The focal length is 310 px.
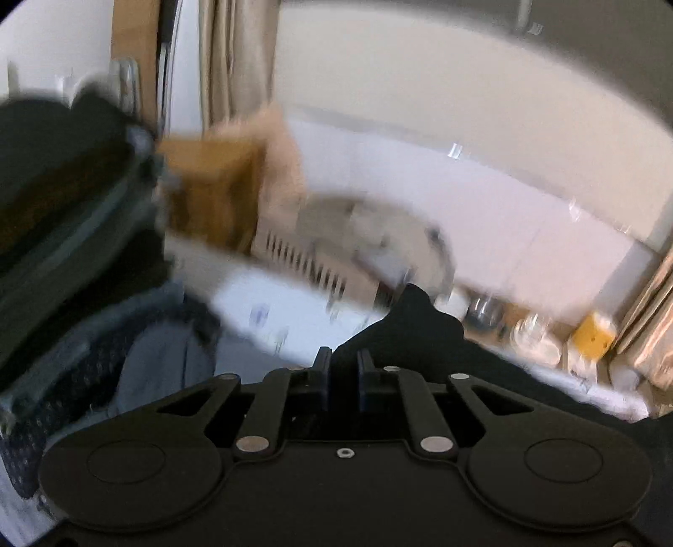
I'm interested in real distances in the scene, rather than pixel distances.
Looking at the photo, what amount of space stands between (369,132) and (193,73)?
28.29 inches

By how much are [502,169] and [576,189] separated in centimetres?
24.6

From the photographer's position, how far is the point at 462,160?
817mm

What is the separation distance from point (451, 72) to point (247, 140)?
0.602m

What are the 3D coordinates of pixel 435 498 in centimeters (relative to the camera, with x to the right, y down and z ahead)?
(1.6, 4.0, 4.5)

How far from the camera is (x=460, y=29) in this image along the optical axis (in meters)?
0.599

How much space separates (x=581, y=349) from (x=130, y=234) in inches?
50.01

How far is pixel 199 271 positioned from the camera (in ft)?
1.379

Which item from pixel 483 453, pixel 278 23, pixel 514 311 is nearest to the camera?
pixel 483 453

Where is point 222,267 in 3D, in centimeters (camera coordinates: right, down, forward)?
(-17.9, -1.4, 43.6)

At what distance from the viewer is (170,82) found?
3.089 feet

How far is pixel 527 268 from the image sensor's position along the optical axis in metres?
0.932

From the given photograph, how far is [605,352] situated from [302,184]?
1.220m

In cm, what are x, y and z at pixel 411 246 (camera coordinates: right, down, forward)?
(16.8, -7.7, 78.5)

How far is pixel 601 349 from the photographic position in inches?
33.12

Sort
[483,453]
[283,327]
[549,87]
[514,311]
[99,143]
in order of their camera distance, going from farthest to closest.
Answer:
1. [514,311]
2. [549,87]
3. [283,327]
4. [99,143]
5. [483,453]

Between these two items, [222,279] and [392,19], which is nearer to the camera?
[222,279]

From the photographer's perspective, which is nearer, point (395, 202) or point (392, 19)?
point (392, 19)

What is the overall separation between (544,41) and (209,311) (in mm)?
1016

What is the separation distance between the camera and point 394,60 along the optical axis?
711mm

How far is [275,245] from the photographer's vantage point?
854 mm

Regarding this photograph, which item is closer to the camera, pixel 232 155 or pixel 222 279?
pixel 222 279

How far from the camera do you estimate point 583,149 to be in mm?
646
